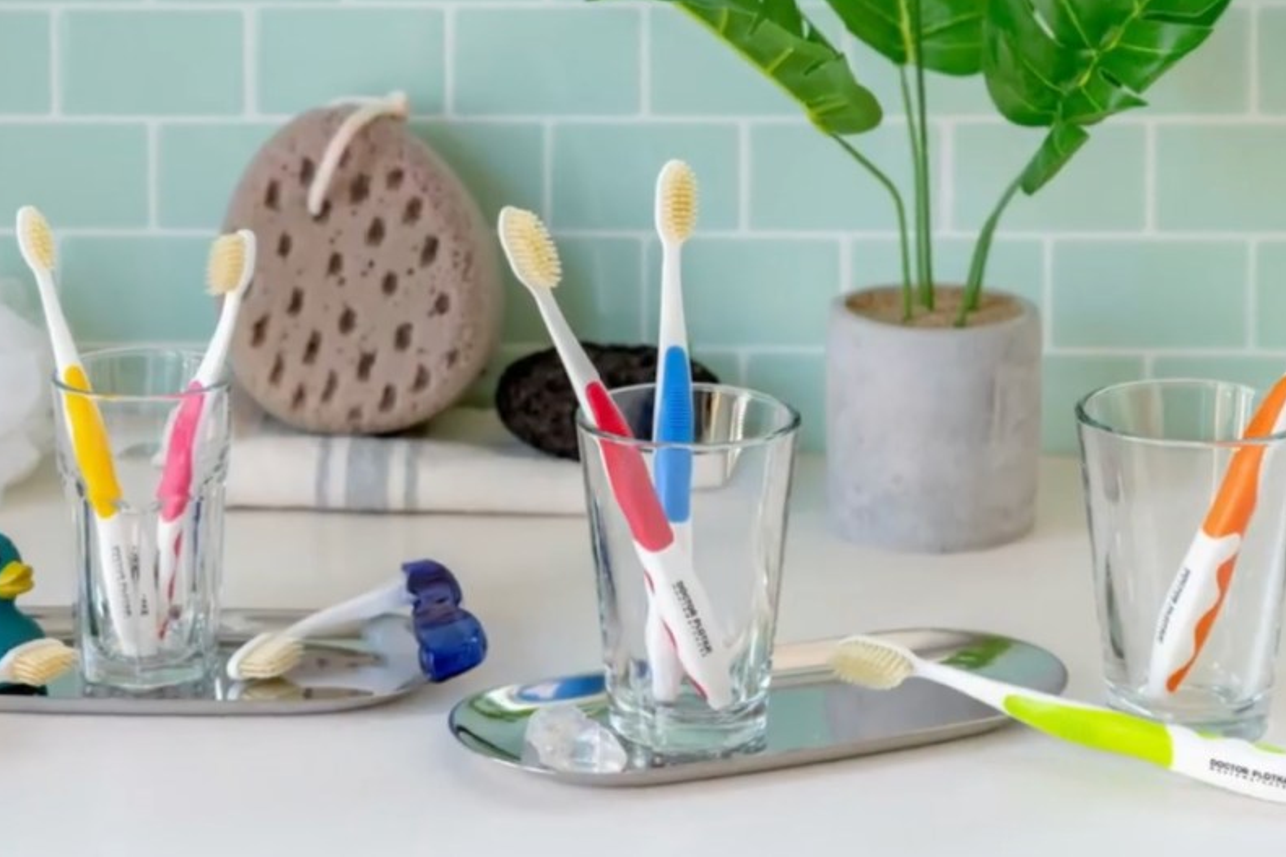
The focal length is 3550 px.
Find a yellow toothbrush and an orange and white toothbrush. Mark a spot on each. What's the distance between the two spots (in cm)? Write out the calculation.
Yellow toothbrush: pixel (91, 449), depth ≈ 126.1 cm
Orange and white toothbrush: pixel (1249, 459), depth ≈ 120.2 cm
Difference across the image ≈ 40.1 cm
Depth difference = 126.1 − 120.2 = 5.9 cm
Total distance = √(difference across the image² + depth difference²) = √(40.1² + 5.9²) = 40.5 cm
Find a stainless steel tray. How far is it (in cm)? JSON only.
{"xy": [792, 709], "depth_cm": 124.0}
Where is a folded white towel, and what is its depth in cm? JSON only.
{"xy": [412, 469], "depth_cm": 150.6}
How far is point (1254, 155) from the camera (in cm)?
157.2
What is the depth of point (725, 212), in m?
1.594
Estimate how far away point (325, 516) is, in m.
1.502
